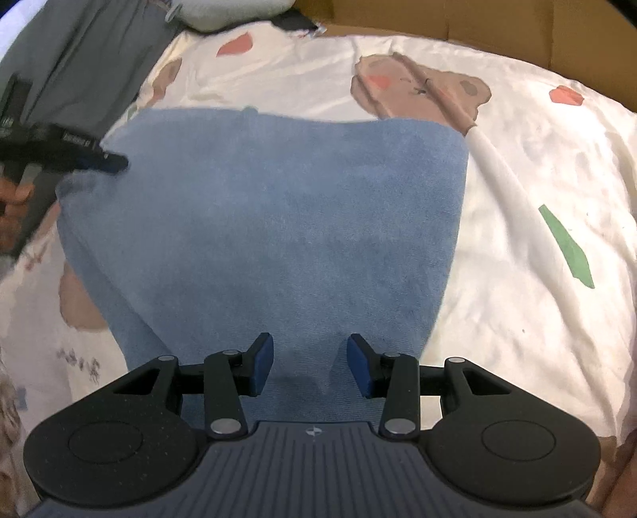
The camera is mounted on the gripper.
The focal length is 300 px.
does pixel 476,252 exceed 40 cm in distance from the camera No
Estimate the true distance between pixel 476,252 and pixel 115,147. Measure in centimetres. 46.3 cm
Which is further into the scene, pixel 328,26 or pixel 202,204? Pixel 328,26
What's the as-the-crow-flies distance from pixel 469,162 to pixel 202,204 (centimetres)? 24.6 cm
